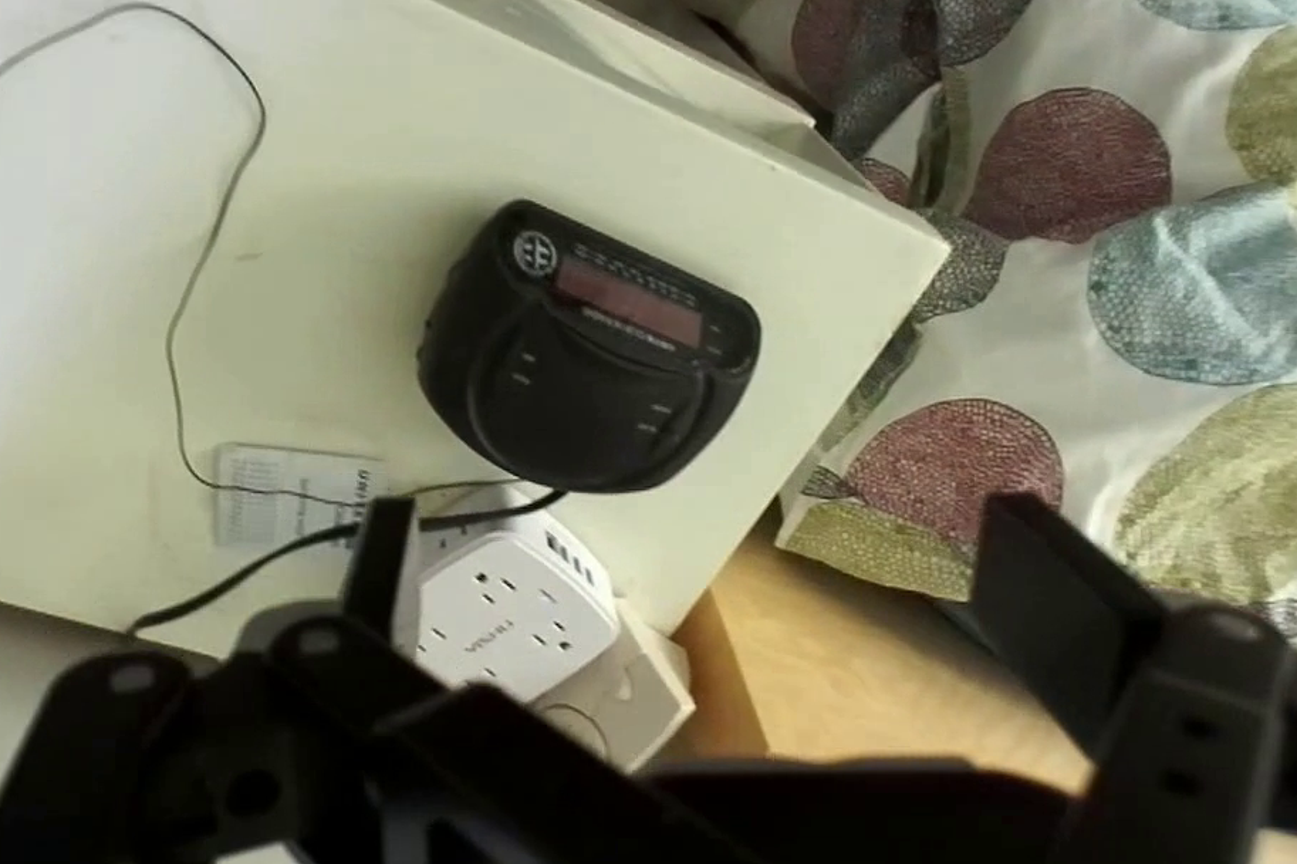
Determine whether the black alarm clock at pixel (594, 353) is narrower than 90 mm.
Nope
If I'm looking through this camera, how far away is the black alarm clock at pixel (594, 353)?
41.3 cm
